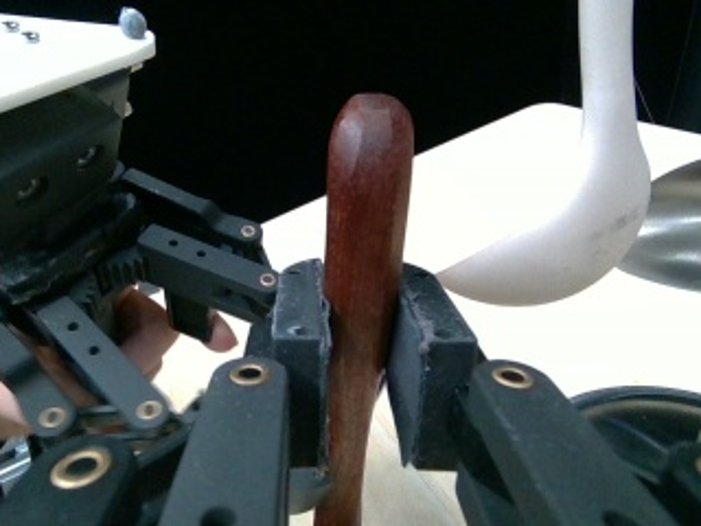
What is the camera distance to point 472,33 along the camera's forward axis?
1.193 metres

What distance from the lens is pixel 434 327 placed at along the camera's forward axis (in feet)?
0.261

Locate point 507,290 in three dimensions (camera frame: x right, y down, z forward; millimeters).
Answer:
(54, 9, 171)

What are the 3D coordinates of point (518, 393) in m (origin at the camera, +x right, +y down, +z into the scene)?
(0.023, 0.018, 0.069)

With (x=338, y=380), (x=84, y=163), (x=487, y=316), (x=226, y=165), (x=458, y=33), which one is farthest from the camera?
(x=458, y=33)

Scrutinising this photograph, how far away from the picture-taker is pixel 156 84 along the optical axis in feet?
2.979

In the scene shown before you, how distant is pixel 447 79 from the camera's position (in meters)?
1.222

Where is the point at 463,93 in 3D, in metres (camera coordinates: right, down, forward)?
(0.288, -0.439, 1.259)

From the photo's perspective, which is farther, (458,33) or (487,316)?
(458,33)

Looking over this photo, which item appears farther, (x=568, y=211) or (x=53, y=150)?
(x=568, y=211)

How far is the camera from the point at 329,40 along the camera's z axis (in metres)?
1.036

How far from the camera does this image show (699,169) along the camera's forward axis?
0.180m

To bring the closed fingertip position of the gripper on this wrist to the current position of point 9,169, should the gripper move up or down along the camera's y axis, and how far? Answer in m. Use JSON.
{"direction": "up", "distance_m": 0.032}

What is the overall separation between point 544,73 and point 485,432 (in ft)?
4.866

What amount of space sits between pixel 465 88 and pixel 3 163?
4.181 ft

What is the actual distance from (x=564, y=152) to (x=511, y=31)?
90.9 cm

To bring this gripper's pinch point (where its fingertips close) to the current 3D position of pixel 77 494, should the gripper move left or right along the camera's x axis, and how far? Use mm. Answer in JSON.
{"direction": "left", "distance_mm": 27}

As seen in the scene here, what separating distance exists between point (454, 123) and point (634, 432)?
1.152 m

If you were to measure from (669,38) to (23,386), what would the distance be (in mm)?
1450

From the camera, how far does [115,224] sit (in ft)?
0.489

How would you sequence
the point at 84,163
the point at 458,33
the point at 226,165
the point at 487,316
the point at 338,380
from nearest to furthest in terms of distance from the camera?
the point at 338,380, the point at 84,163, the point at 487,316, the point at 226,165, the point at 458,33

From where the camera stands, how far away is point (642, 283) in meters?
0.332

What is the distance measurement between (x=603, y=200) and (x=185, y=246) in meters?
0.135

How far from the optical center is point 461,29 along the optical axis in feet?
3.846

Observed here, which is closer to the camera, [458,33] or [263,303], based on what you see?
[263,303]

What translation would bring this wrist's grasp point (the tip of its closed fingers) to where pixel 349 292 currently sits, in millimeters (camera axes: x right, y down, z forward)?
(2, -1, -25)

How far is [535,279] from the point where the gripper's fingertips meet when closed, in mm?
83
